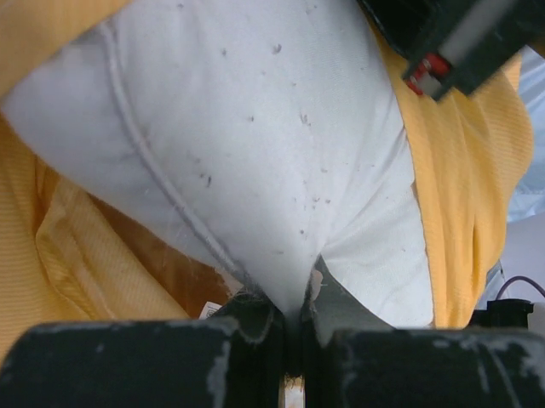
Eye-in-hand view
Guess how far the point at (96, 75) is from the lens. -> roughly 3.7 in
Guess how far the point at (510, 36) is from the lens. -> roughly 3.5 in
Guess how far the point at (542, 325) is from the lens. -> roughly 16.4 in
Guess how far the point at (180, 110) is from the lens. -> roughly 3.9 in
